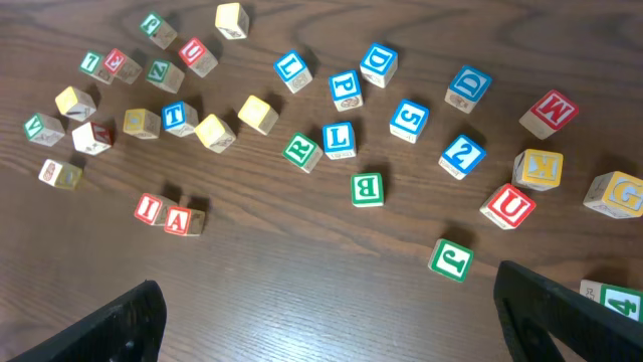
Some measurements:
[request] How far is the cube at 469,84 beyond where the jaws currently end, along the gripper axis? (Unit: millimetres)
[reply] 256mm in the pointing direction.
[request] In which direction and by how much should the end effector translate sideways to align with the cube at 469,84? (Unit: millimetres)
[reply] Estimate: 146mm right.
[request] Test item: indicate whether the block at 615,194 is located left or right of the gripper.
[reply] Pretty sure it's right.
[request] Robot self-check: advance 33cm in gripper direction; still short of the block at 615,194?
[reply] no
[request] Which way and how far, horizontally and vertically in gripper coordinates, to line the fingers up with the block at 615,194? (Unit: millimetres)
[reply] It's 250mm right and 54mm down in the gripper's frame.
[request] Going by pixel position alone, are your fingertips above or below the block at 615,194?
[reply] In the shot, the fingertips are below the block at 615,194.
